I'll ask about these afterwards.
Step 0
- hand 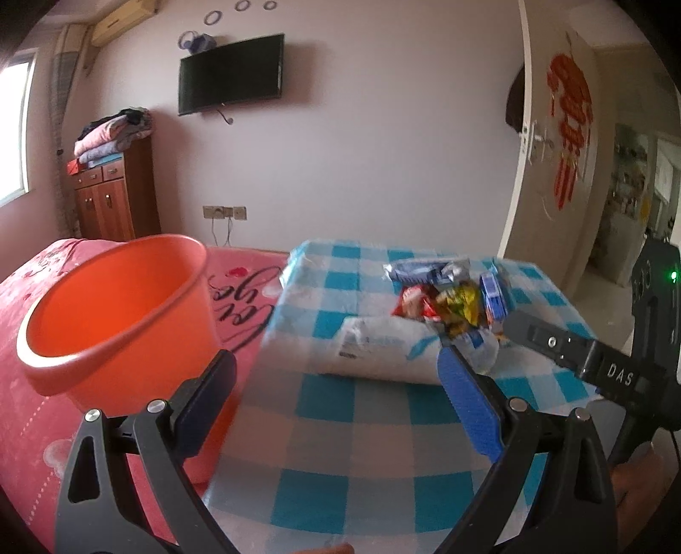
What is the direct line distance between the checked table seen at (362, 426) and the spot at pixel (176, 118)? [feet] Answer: They're about 6.6 feet apart.
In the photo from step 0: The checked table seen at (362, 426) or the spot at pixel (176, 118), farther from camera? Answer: That would be the spot at pixel (176, 118).
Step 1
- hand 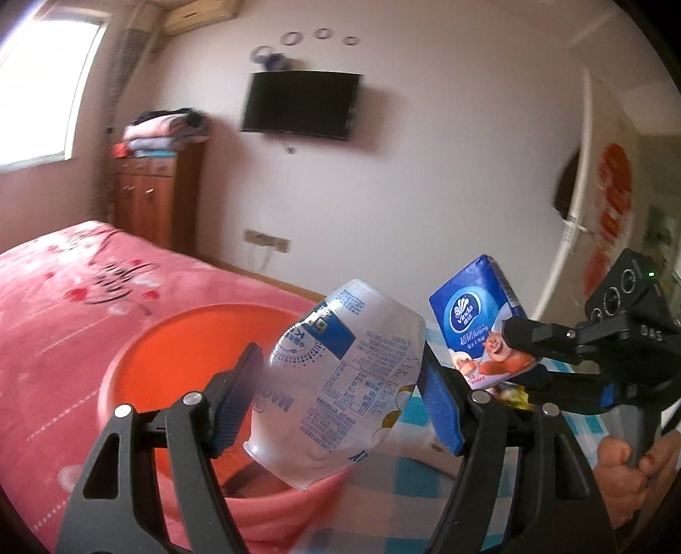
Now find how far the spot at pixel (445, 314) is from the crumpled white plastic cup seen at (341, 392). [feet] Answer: Just about 0.3 feet.
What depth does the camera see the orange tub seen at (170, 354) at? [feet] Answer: Roughly 0.7 feet from the viewpoint.
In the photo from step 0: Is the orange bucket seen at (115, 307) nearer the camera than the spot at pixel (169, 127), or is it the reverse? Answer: The orange bucket seen at (115, 307), by the look of it.
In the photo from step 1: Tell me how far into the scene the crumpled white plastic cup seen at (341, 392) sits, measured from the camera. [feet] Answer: Maybe 0.3 feet.
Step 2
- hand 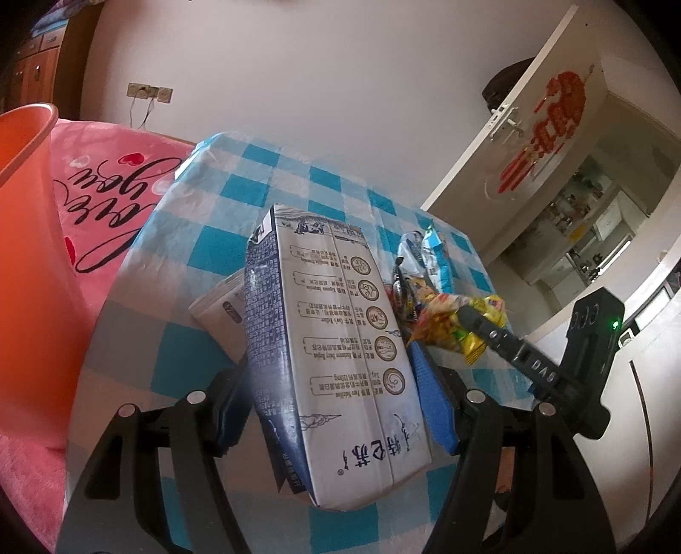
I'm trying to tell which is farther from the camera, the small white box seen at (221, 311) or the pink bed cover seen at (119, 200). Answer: The pink bed cover is more distant.
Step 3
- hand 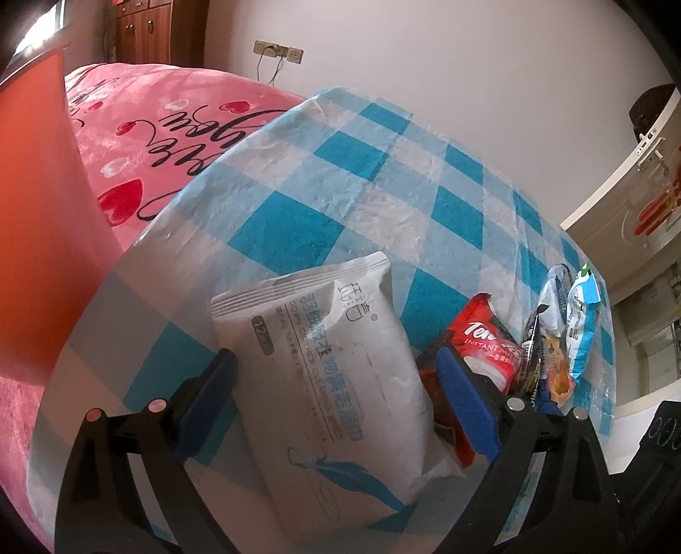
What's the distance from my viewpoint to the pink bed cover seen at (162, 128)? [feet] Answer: The pink bed cover seen at (162, 128) sits about 1.1 feet away.
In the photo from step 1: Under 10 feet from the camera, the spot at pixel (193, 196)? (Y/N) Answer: Y
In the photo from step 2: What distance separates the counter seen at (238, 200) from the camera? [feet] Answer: Maybe 0.9 feet.
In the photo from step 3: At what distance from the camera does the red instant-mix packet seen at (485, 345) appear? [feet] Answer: Estimated at 0.4 feet.
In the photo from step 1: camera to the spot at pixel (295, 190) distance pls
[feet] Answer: It's roughly 5.2 feet from the lens.
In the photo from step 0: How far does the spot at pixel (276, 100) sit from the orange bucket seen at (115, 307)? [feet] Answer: It comes to 4.8 feet.
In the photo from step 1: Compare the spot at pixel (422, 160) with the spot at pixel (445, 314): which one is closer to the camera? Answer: Going with the spot at pixel (445, 314).
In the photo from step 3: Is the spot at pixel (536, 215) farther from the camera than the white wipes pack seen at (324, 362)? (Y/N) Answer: Y
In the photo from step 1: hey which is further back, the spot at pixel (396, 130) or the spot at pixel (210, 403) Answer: It would be the spot at pixel (396, 130).
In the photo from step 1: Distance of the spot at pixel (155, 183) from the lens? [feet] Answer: I'd estimate 4.8 feet.
